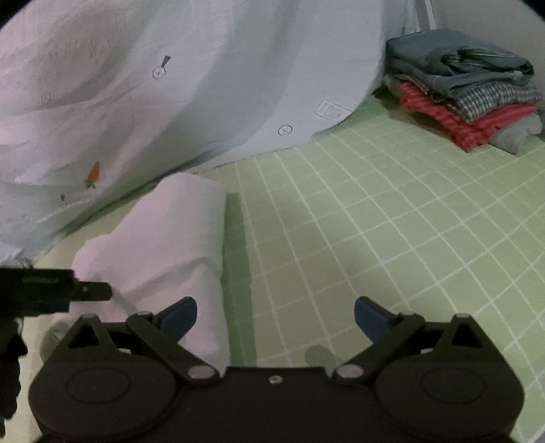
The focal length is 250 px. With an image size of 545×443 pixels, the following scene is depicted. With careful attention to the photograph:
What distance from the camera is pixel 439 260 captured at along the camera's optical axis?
0.663 ft

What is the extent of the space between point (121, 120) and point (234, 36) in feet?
0.949

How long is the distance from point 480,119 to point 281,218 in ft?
1.161

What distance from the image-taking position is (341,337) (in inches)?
7.41

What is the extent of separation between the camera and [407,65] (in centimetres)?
34.7

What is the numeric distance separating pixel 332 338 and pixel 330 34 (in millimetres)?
493

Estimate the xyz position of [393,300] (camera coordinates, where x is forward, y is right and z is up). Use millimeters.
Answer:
(194, 98, -55)

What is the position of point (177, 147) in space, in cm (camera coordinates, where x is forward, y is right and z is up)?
(48.7, -21.4, 18.8)

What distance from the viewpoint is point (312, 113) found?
0.455 m

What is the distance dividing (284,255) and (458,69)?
0.386m

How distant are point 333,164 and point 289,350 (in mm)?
269

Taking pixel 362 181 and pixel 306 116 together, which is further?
pixel 306 116

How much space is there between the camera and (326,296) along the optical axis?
0.720 ft

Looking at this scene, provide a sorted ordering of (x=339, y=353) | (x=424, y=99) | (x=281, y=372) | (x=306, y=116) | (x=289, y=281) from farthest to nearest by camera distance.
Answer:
(x=306, y=116) > (x=424, y=99) > (x=289, y=281) > (x=339, y=353) > (x=281, y=372)

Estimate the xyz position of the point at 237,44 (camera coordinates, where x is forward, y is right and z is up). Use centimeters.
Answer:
(35.4, -7.2, 34.2)

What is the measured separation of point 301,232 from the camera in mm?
284

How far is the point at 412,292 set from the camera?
19.3 cm

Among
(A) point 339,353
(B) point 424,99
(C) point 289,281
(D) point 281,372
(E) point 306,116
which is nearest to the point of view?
(D) point 281,372

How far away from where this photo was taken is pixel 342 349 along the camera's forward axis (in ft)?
0.592

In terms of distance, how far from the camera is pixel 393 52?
364 mm

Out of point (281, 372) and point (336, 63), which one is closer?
point (281, 372)

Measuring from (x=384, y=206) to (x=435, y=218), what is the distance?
6.2cm
